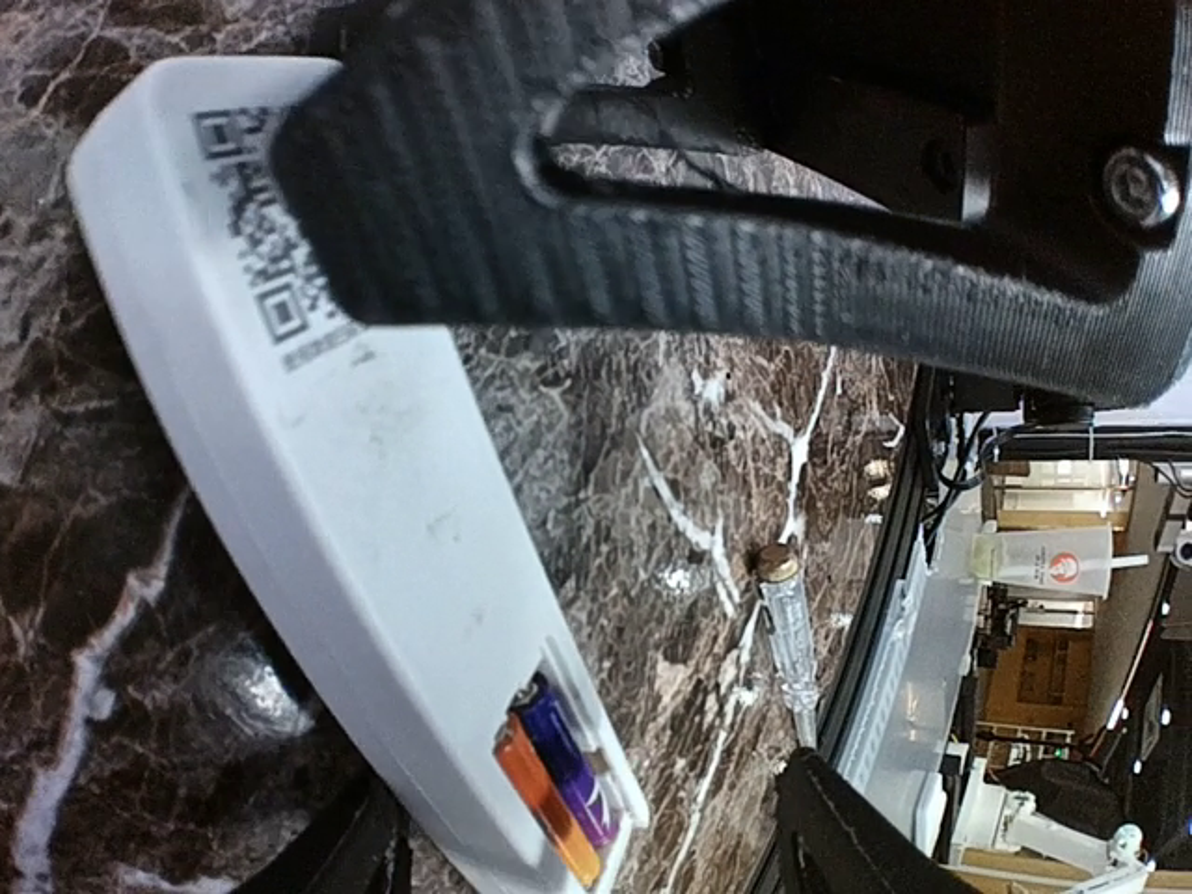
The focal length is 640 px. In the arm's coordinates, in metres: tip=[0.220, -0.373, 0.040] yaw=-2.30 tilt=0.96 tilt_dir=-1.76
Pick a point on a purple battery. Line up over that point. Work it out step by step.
Purple battery: pixel (541, 708)
Spot straight below the gripper: (569, 778)
Gap right in the picture ≈ -0.006 m
Gap up in the picture ≈ 0.015 m
Picture right, in the arm's axes = (cos(yaw), sin(yaw)) = (cos(-2.30), sin(-2.30)) = (-0.666, -0.746)
Picture up, in the arm's axes = (-sin(yaw), cos(yaw)) = (0.746, -0.666)
Move = gap right × picture right + gap up × picture up = -0.006 × (-0.666, -0.746) + 0.015 × (0.746, -0.666) = (0.015, -0.006) m
Target = tip + move = (0.220, -0.373) + (0.015, -0.006) = (0.235, -0.379) m
Length of the move = √(0.015² + (-0.006)²) = 0.016 m
Lined up already (within 0.02 m)? 0.016 < 0.02, so yes
